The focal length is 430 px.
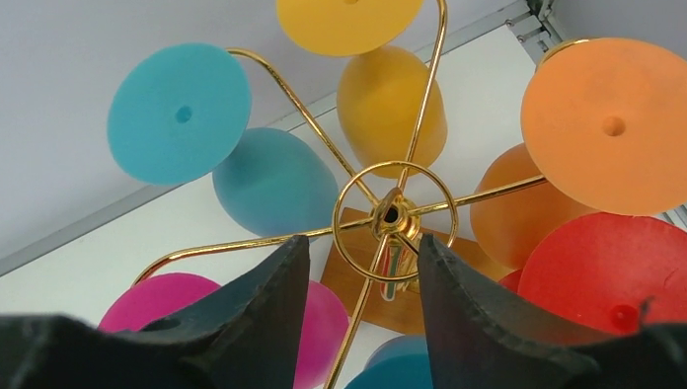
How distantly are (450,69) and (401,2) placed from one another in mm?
394

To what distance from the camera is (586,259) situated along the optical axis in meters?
0.15

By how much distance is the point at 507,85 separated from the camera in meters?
0.55

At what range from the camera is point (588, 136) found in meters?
0.17

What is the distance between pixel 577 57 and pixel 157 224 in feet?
1.82

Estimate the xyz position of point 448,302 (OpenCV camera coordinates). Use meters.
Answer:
(0.023, 0.023, 0.091)

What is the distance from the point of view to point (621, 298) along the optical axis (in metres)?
0.15

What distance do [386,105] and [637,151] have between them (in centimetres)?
15.4

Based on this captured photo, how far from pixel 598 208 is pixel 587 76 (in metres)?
0.06

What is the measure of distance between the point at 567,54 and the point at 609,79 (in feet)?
0.07

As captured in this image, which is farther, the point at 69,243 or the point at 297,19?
the point at 69,243

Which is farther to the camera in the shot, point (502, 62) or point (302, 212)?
point (502, 62)

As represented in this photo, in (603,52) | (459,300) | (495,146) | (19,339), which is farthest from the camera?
(495,146)

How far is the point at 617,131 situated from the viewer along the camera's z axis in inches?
6.56

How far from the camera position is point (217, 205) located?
1.912ft

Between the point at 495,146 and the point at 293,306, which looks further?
the point at 495,146

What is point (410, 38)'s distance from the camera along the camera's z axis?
0.56m

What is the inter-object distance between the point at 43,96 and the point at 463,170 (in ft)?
1.49

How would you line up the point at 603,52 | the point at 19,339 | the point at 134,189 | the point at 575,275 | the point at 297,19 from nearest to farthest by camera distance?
1. the point at 19,339
2. the point at 575,275
3. the point at 603,52
4. the point at 297,19
5. the point at 134,189

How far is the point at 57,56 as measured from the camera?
1.282 feet

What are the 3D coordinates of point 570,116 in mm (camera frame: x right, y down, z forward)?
(93, -32, 169)

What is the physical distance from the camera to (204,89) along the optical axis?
0.21 metres

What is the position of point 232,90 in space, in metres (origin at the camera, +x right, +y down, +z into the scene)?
(-0.053, -0.050, 0.207)
